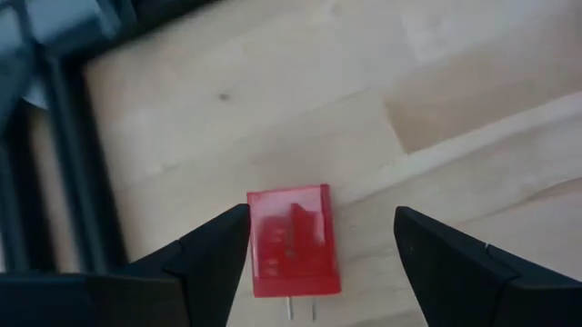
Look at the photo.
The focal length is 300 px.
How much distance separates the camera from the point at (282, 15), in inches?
Approximately 7.7 in.

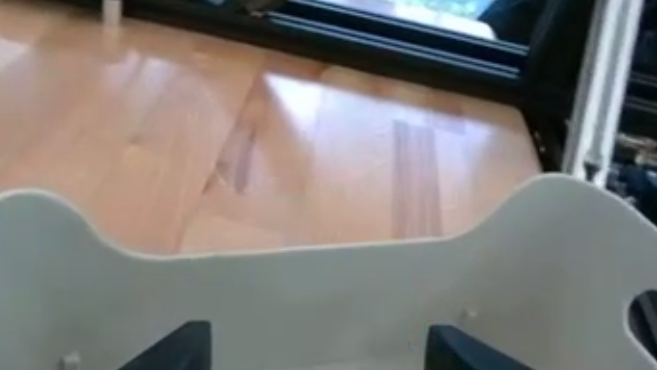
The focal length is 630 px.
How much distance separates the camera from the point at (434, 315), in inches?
Approximately 9.2 in.

